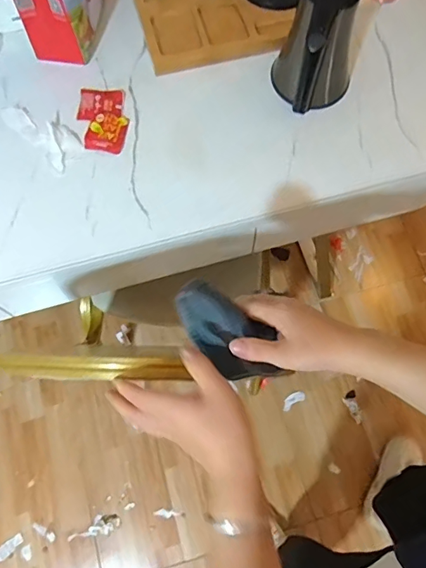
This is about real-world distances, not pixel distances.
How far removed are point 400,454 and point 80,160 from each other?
1078mm

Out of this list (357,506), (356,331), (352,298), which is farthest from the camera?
(352,298)

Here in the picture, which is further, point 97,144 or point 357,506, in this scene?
point 357,506

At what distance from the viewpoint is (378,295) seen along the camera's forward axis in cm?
141.6

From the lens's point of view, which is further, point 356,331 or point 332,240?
point 332,240

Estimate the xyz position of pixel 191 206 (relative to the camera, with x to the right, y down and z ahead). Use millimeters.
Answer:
(-35, -126, 752)

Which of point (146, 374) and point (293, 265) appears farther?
point (293, 265)

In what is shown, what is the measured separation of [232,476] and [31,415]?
3.532 ft

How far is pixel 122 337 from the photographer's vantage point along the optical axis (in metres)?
1.408

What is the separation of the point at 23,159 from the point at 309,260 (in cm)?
95.2

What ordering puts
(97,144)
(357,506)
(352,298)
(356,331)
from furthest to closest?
(352,298) > (357,506) > (97,144) > (356,331)

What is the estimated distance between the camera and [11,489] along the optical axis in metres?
1.260

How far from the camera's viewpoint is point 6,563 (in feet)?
3.940

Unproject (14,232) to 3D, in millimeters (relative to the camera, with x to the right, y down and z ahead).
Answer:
(-316, -82, 749)

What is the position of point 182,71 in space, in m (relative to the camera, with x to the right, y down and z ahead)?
(-0.052, -0.373, 0.818)

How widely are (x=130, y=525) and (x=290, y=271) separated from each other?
87.1 cm

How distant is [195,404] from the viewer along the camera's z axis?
1.354 ft

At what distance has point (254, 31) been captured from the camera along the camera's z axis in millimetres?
826

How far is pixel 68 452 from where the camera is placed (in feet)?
4.236

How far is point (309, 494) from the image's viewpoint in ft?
4.158

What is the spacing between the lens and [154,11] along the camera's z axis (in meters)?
0.840

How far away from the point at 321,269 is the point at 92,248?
91.2cm

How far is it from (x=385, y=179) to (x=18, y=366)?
63.0 centimetres
